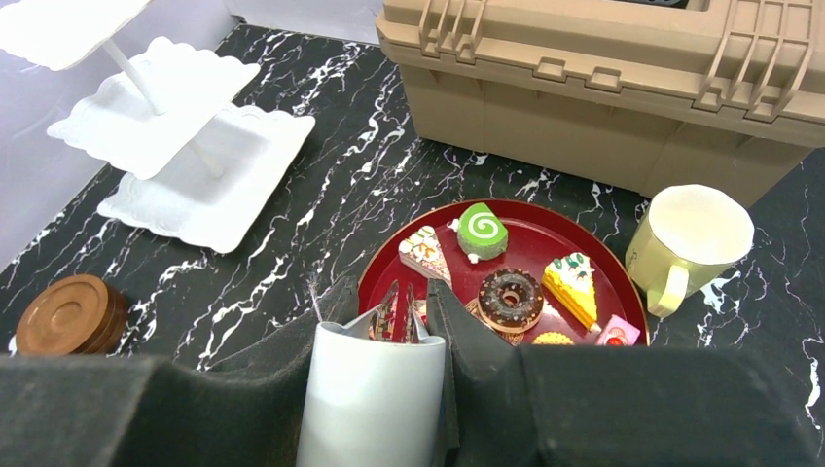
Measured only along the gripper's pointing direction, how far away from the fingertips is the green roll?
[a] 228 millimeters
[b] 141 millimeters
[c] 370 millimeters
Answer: a
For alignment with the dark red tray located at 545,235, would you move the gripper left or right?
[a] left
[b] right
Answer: b
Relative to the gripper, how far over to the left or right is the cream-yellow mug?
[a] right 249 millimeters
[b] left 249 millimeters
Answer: a
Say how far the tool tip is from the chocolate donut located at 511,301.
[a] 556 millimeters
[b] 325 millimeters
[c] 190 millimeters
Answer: b
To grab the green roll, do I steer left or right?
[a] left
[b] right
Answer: b
